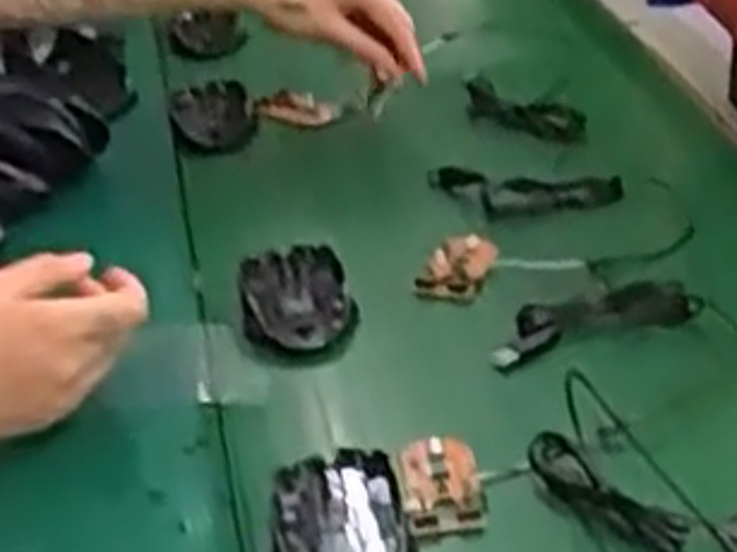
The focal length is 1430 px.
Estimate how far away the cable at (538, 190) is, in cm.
99.8
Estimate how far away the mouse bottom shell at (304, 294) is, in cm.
88.0
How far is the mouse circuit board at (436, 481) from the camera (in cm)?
71.1
